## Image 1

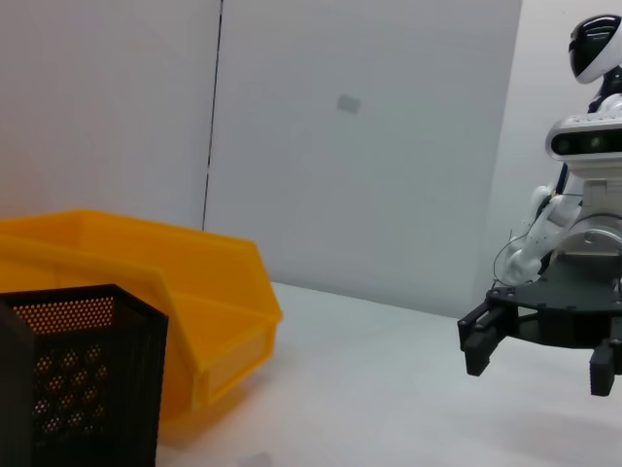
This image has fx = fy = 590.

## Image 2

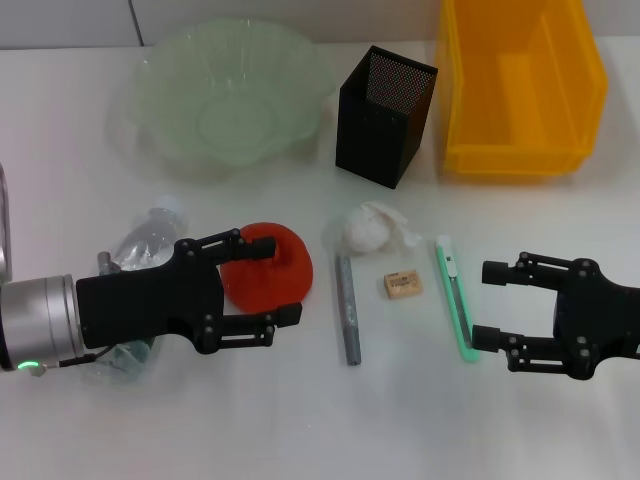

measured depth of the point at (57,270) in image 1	0.42 metres
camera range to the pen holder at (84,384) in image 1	0.31 metres
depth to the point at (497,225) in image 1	2.43 metres
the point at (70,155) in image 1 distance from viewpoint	0.58 metres
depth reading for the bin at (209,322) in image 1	0.52 metres
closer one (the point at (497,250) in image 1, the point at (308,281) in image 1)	the point at (308,281) in image 1
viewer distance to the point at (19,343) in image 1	0.30 metres
